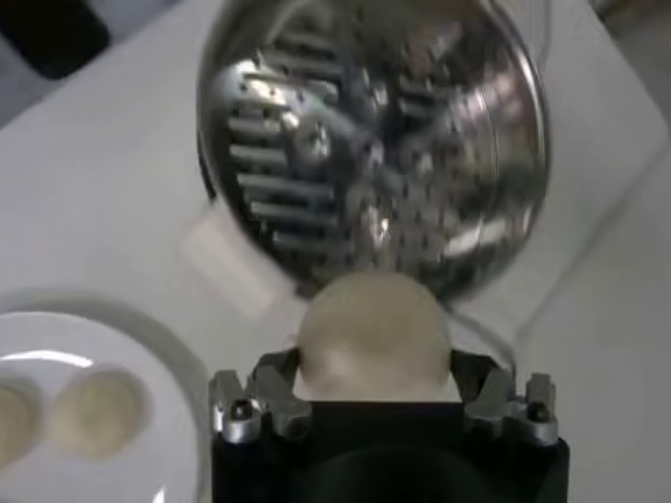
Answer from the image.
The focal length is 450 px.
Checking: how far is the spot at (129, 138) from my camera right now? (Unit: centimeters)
It's roughly 49.2 centimetres from the lens.
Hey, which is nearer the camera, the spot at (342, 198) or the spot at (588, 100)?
I'd say the spot at (342, 198).
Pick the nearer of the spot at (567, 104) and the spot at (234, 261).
The spot at (234, 261) is nearer.
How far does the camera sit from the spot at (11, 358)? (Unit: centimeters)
Roughly 45.0 centimetres.
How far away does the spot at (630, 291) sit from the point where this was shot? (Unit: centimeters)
The spot at (630, 291) sits about 58.3 centimetres away.
